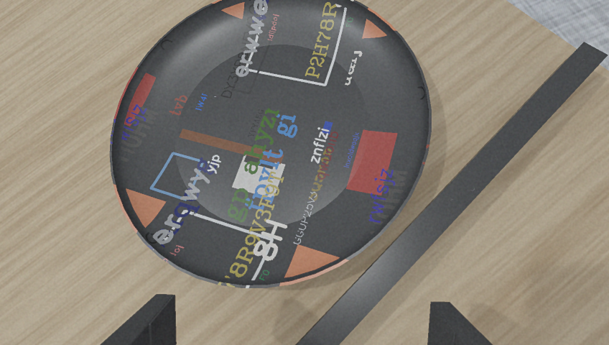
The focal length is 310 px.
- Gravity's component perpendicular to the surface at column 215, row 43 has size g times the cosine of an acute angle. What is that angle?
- 20°
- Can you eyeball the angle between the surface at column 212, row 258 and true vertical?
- 62°
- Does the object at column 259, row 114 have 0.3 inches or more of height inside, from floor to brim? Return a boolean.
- true
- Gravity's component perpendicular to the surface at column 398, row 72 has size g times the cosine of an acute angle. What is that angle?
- 30°
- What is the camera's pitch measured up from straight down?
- 19°
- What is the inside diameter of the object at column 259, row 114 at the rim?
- 6.2 inches
